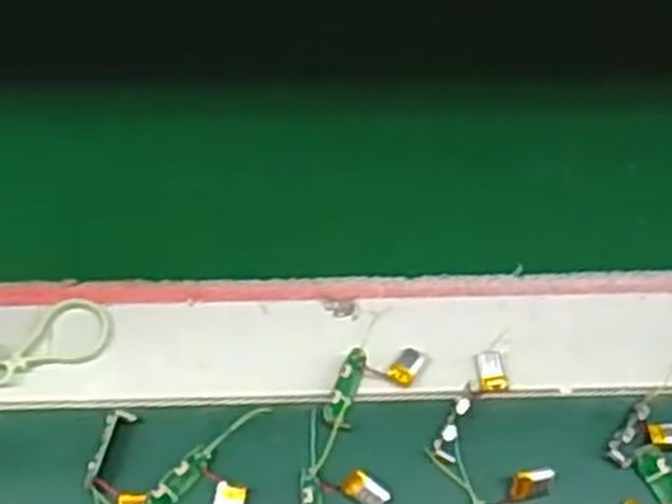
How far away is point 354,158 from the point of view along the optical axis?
1128 millimetres

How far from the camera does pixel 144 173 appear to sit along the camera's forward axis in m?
1.063

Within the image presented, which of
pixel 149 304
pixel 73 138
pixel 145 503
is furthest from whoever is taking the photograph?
pixel 73 138

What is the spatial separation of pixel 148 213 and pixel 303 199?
0.171m

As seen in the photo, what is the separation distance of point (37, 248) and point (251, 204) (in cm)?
23.2

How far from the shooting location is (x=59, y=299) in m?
0.386

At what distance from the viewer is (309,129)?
1.090m

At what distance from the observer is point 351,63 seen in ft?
3.552

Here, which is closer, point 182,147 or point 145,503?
point 145,503

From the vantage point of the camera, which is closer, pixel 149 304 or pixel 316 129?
pixel 149 304

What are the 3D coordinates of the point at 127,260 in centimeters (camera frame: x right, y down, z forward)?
(-22.7, 0.9, 109.6)

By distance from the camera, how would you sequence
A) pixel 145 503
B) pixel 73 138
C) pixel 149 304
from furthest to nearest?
pixel 73 138 → pixel 149 304 → pixel 145 503

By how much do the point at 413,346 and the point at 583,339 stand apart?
65 millimetres

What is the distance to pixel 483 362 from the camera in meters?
0.361

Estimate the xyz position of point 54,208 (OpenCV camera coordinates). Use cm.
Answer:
(-29.9, -4.7, 106.9)

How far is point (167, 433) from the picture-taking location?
355mm

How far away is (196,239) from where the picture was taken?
110.3cm

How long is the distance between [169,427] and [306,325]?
62 millimetres

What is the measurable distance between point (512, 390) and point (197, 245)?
0.779 metres

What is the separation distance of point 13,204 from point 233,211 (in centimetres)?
23.0

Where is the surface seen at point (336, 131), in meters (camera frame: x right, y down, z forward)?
(0.001, -0.135, 1.104)

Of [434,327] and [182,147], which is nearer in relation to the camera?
[434,327]

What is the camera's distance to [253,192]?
110.4 cm
